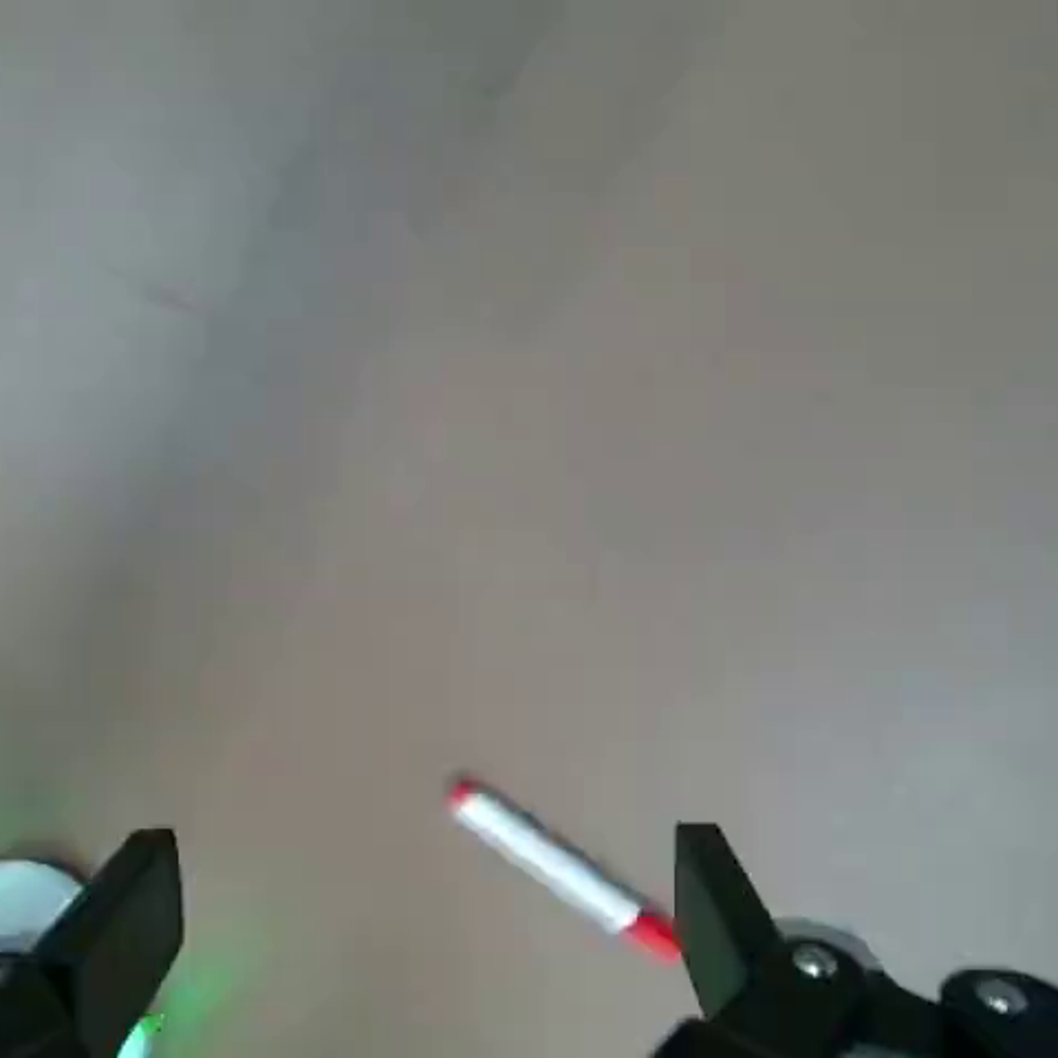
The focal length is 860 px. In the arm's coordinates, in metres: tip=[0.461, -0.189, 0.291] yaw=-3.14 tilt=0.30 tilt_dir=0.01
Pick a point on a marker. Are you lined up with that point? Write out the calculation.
Marker: pixel (578, 882)
Going straight down, the gripper lands at: (637, 576)
Error right in the picture: about -0.028 m
Error up in the picture: about -0.167 m
Picture right, in the arm's axes = (cos(yaw), sin(yaw)) = (cos(-3.14), sin(-3.14)) = (-1.000, -0.002)
Picture up, in the arm's axes = (-sin(yaw), cos(yaw)) = (0.002, -1.000)
Move = error right * picture right + error up * picture up = -0.028 * (-1.000, -0.002) + (-0.167) * (0.002, -1.000) = (0.028, 0.167) m
Goal = tip + move = (0.461, -0.189) + (0.028, 0.167) = (0.489, -0.022) m
Distance to move = sqrt(0.028^2 + 0.167^2) = 0.169 m
Lined up (within 0.02 m)? 0.169 >= 0.02, so no
